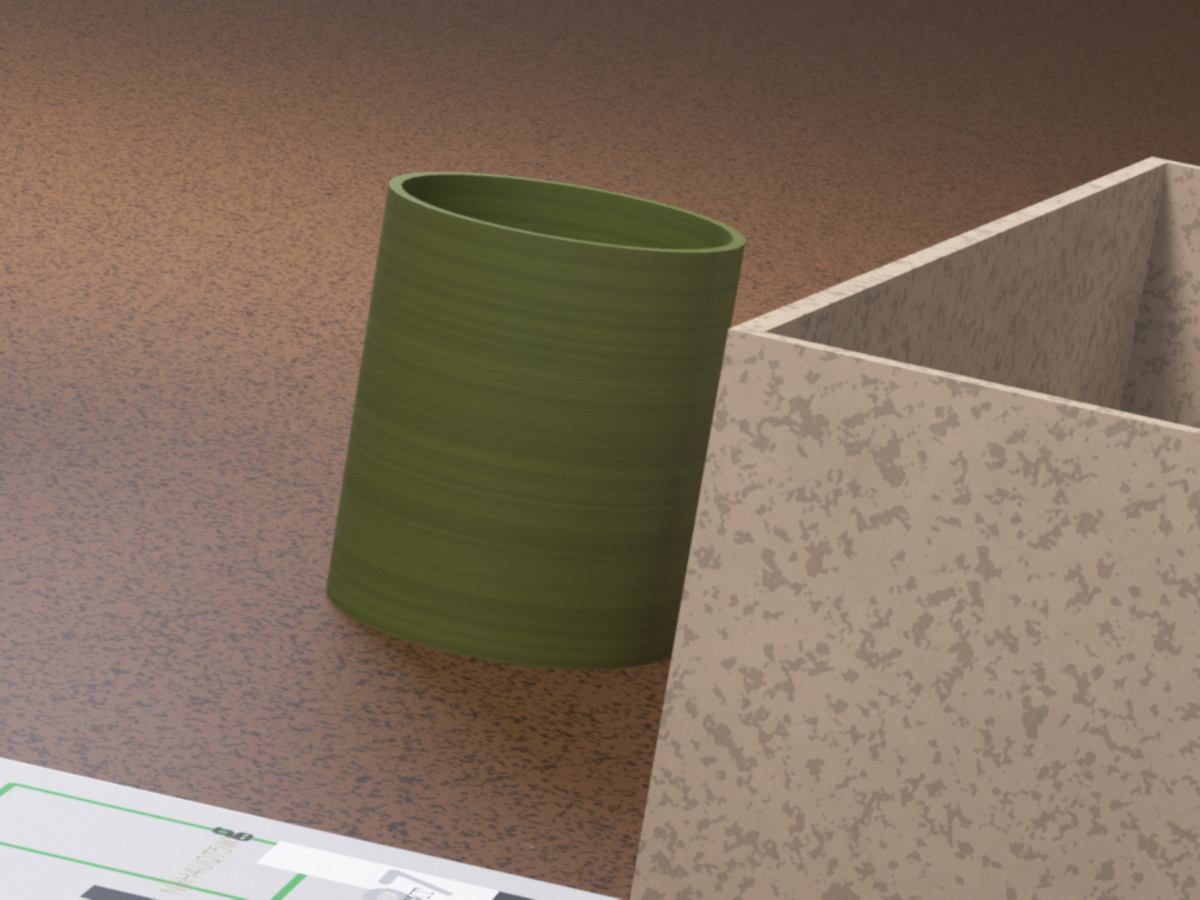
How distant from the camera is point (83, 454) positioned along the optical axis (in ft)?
3.67

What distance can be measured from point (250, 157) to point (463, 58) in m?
0.42

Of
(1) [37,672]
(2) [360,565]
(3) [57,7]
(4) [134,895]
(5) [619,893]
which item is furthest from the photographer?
(3) [57,7]

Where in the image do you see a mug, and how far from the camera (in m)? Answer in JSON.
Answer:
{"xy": [532, 419], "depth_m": 0.970}

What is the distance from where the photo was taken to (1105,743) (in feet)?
2.49

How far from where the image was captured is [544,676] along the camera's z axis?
97.6 centimetres

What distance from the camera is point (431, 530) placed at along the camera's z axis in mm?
980

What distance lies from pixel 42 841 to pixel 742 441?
19.7 cm

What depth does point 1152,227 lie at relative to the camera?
3.677ft

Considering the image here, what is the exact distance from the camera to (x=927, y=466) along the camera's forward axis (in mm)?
763

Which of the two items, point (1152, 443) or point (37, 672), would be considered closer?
point (1152, 443)

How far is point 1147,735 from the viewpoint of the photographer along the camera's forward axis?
0.76 metres

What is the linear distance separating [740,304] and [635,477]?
1.742 feet

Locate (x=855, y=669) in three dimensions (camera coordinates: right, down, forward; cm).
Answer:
(4.7, 4.0, 77.4)

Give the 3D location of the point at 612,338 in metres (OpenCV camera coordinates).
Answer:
(0.003, -0.025, 0.968)

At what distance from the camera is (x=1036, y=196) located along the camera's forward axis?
191.1 centimetres

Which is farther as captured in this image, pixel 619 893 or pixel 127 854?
pixel 619 893

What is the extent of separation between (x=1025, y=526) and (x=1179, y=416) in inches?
14.93
